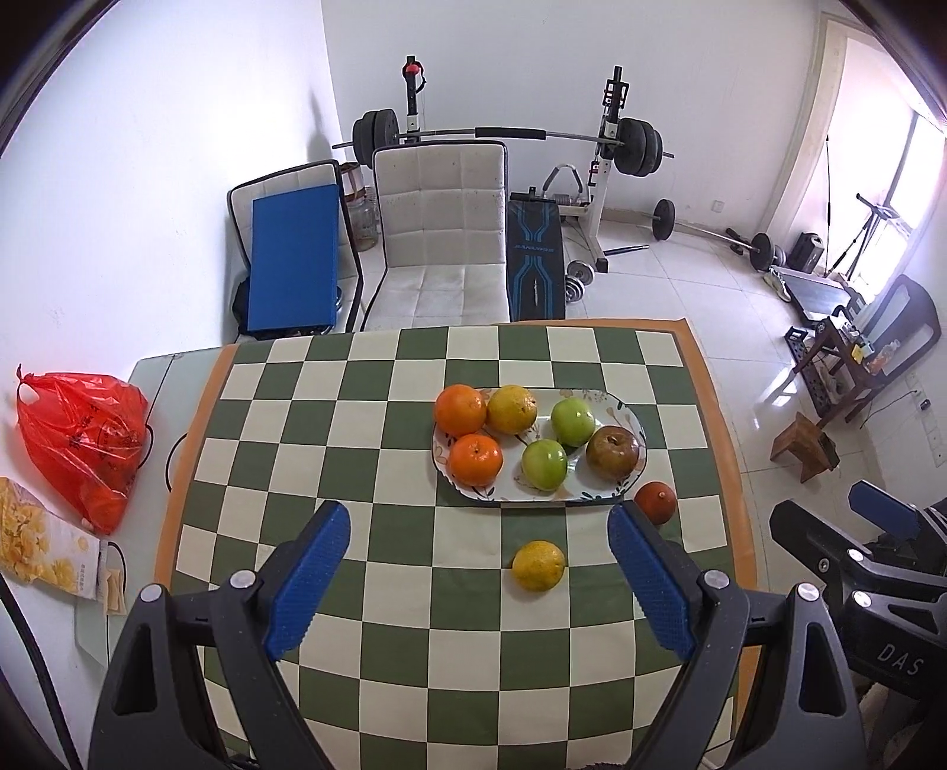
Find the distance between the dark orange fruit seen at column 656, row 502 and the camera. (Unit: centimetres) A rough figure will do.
approximately 37 centimetres
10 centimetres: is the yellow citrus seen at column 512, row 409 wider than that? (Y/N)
N
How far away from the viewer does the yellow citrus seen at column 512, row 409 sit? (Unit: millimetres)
approximately 417 millimetres
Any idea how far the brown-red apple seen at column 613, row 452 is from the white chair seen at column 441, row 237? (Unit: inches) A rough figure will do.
approximately 36 inches
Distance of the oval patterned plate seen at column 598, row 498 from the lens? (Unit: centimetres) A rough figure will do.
approximately 39 centimetres
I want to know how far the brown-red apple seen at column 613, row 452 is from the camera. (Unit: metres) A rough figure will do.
approximately 0.38 metres
